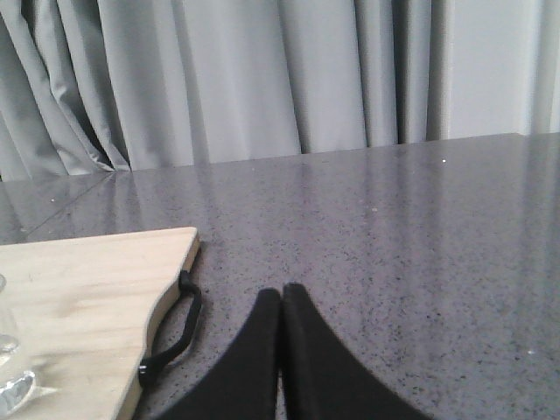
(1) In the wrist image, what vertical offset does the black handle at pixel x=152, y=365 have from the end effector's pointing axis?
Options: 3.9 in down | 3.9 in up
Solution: 3.9 in down
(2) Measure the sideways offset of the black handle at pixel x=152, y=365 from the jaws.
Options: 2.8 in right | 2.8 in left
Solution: 2.8 in left
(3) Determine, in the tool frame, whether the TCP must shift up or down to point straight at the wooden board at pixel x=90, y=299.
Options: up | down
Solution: down
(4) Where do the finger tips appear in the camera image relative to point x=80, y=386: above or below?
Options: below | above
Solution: above
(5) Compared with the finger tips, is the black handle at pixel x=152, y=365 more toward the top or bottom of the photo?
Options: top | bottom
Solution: bottom
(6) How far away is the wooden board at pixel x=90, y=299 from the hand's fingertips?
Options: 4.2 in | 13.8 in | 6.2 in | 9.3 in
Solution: 9.3 in
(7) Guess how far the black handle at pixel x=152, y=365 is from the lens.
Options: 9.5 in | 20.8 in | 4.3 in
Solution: 9.5 in
